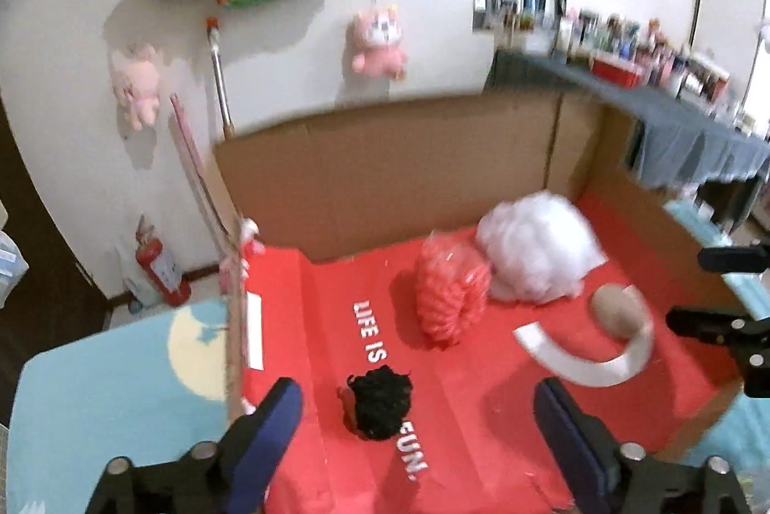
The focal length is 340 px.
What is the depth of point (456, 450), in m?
0.194
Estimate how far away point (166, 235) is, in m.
1.070
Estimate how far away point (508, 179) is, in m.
0.296
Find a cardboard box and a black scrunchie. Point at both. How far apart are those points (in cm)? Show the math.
Cardboard box: at (337, 184), depth ≈ 24.7 cm
Black scrunchie: at (381, 392), depth ≈ 18.8 cm
Offset in the image plane ≈ 14.5 cm
Depth offset = 24.7 − 18.8 = 5.9 cm
Total distance = √(offset in the image plane² + depth offset²) = √(14.5² + 5.9²) = 15.7 cm
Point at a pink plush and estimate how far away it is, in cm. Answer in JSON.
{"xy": [381, 56], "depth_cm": 82.0}
